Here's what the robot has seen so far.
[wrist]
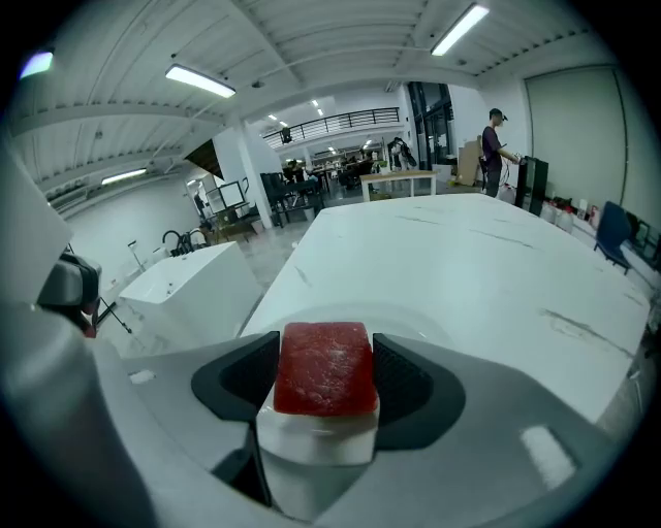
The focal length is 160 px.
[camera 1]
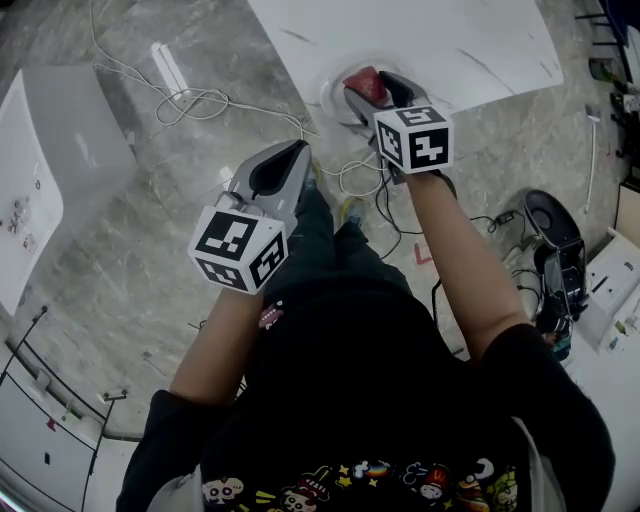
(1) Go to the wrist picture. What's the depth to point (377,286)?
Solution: 0.194 metres.
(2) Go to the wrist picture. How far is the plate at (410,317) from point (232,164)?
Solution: 4.942 metres.
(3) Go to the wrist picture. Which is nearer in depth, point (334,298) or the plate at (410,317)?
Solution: The plate at (410,317).
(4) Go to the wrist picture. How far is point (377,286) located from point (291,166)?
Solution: 4.385 metres.
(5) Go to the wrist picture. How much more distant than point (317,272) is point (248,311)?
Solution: 1.066 metres.
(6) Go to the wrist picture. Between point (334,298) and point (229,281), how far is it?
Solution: 1.261 metres.
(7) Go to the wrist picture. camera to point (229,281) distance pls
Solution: 1.153 metres.
